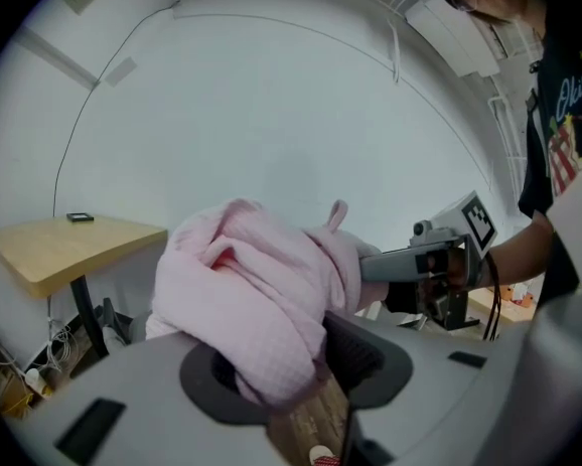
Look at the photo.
How far away does the spot at <312, 134> sit from the point where this was shot? Roughly is fine.
=> 0.65 m
What distance is the spot at <365, 158> from the camera at? Roughly is fine.
=> 0.72 m
Is the spot at <155, 193> farther from the camera than the spot at <402, 118>, or is it the other way around?
=> the spot at <402, 118>
Estimate depth: the spot at <301, 211>. Roughly is fine.
=> 0.72 m
Let me check the distance from the spot at <295, 179> to the spot at <301, 211>. Roughly is fine.
=> 0.15 m
